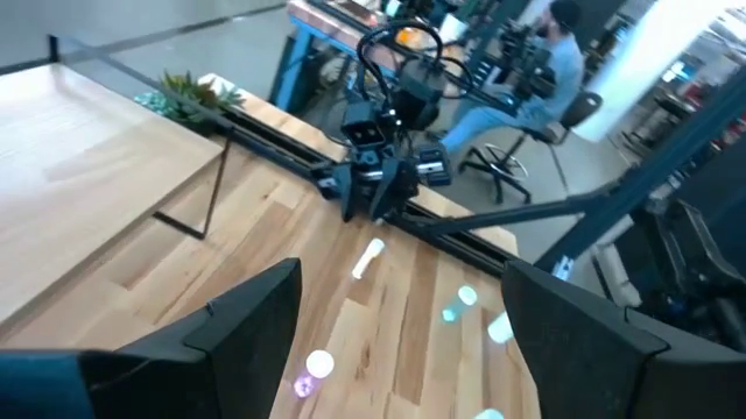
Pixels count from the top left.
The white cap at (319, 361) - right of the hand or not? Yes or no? no
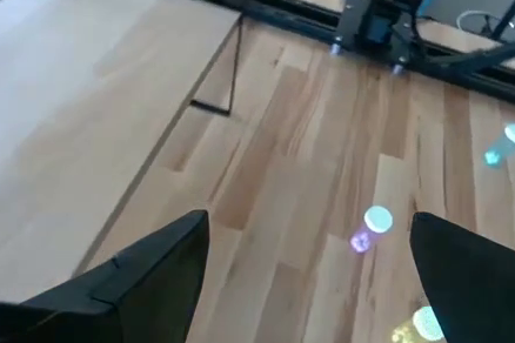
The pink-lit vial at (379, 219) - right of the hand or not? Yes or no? yes
